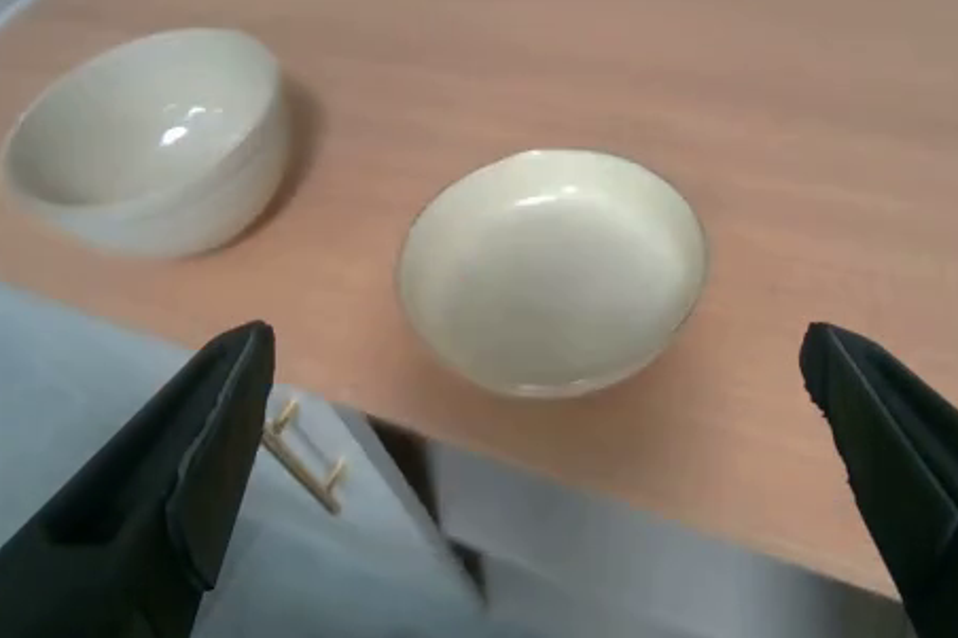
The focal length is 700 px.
Which is farther away in this picture, the bowl or the dish?

the bowl

Determine the physical width of the bowl. Use inches.

5.5 inches

Say how far the bowl is from the dish. Use inches.

10.3 inches

